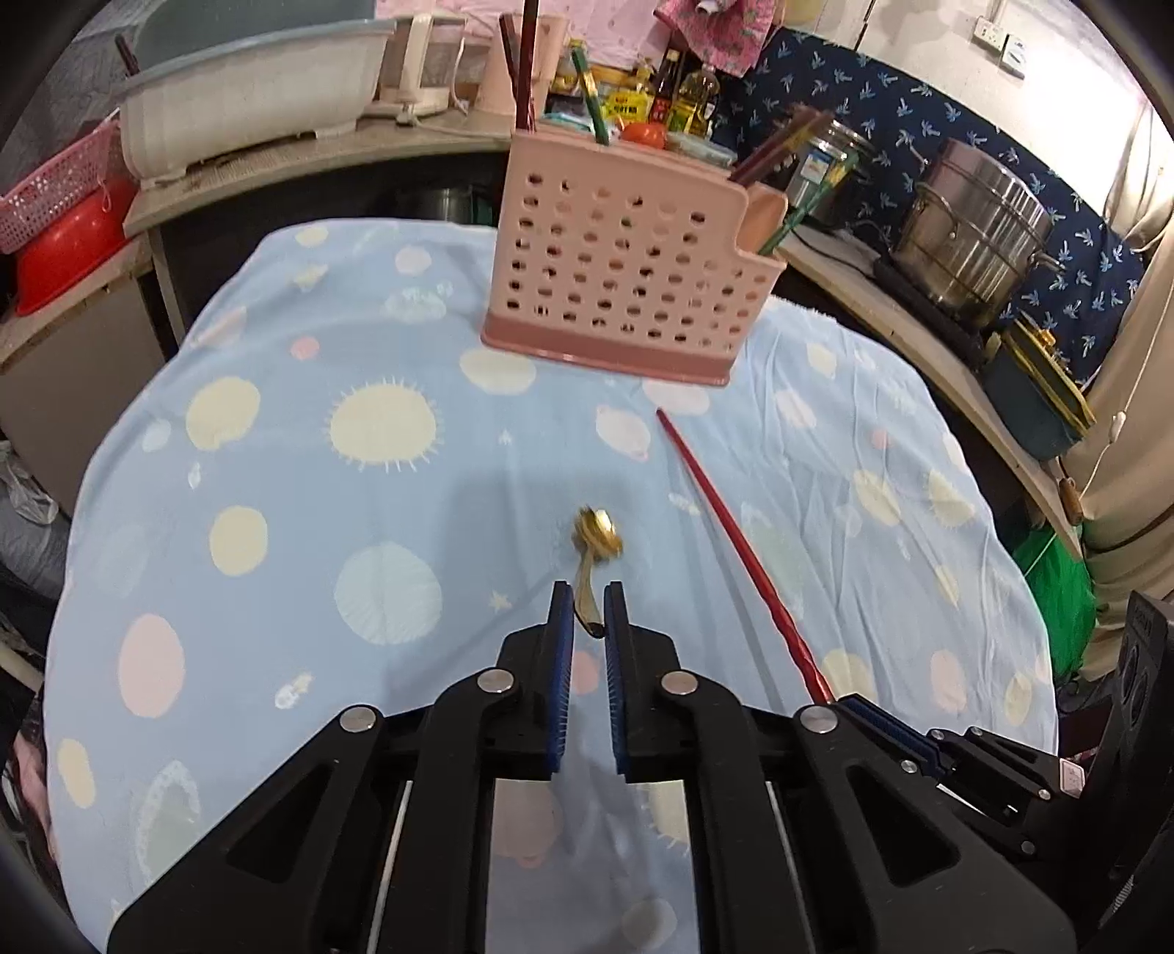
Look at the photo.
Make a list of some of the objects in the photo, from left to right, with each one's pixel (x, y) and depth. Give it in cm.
pink plastic basket: [624, 257]; 24.3 cm
red chopstick: [806, 122]; 18.0 cm

